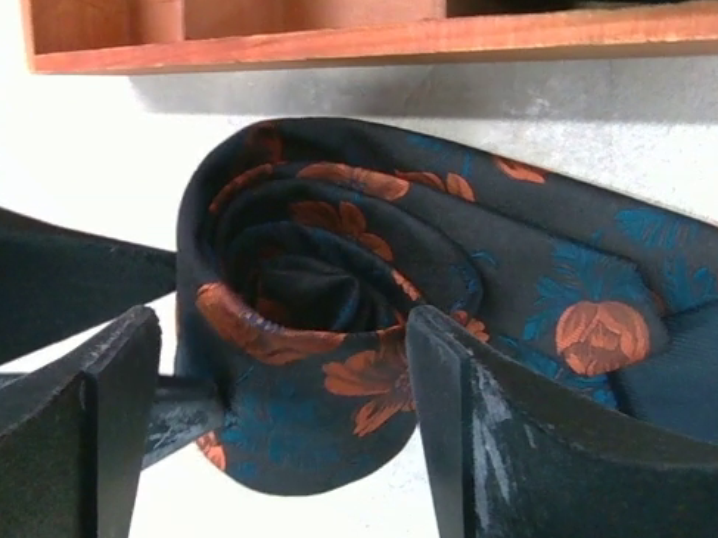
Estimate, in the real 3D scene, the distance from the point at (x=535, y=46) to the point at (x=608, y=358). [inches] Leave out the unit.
3.6
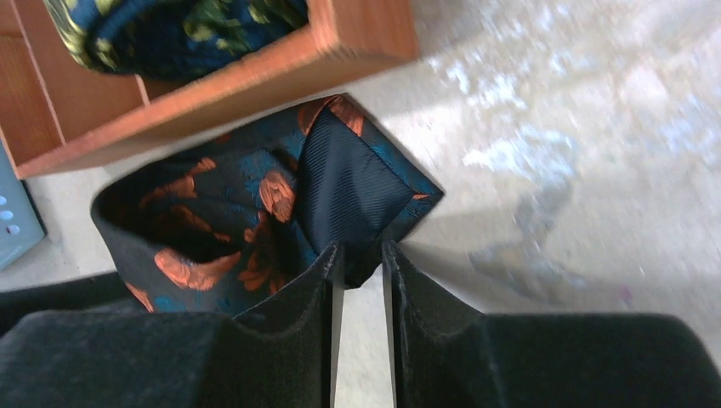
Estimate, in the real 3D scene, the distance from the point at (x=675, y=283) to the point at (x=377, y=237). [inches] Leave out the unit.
3.7
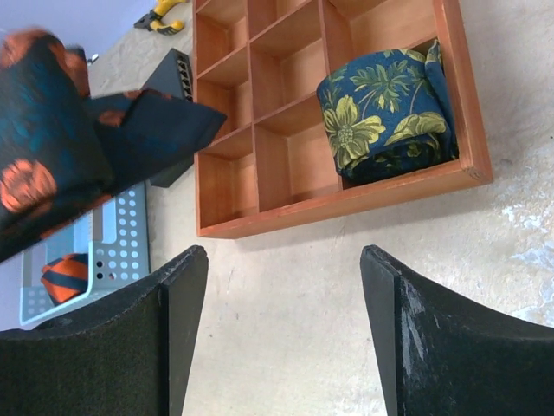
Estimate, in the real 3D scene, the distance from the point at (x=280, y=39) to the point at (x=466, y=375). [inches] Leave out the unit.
13.6
